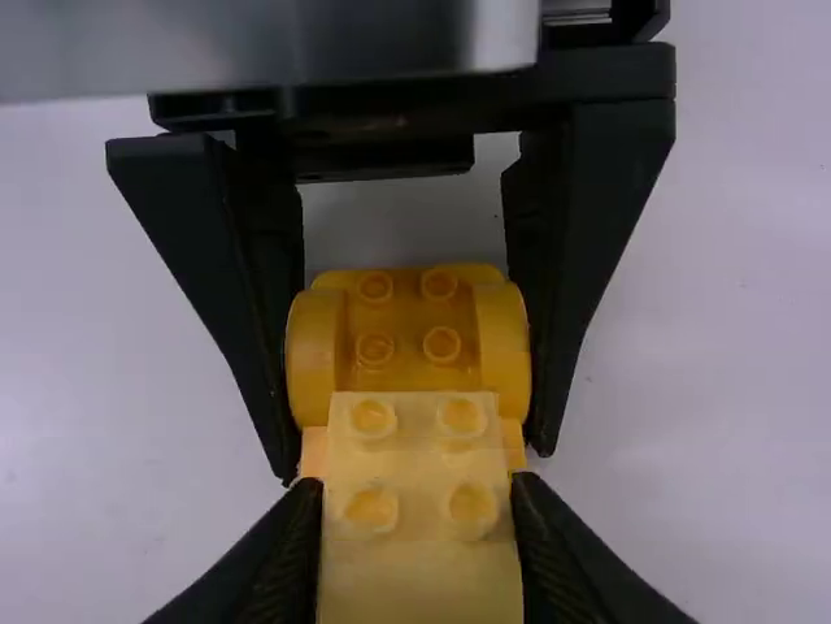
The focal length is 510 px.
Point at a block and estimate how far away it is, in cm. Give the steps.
Location: (420, 546)
Edge pixels: (323, 507), (509, 507)
Span in pixels = 509 − 323 = 186 px
Real span ≈ 3.1 cm
Distance from the camera = focal length × real span ÷ span in pixels = 510 × 3.1 ÷ 186 = 8.5 cm
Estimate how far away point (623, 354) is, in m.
0.141
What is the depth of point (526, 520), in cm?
8.1
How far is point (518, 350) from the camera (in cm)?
10.5
